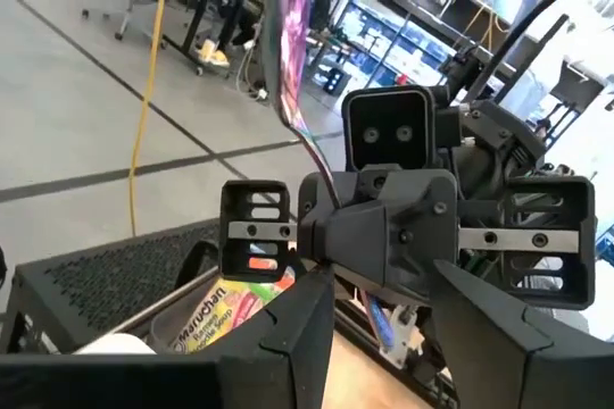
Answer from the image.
horizontal and vertical fingertip correction for the Maruchan noodle packet at [234, 300] ... Left 6 inches, down 8 inches.
fingers to the Maruchan noodle packet at [234, 300] forward along the tool axis ... 11 inches.
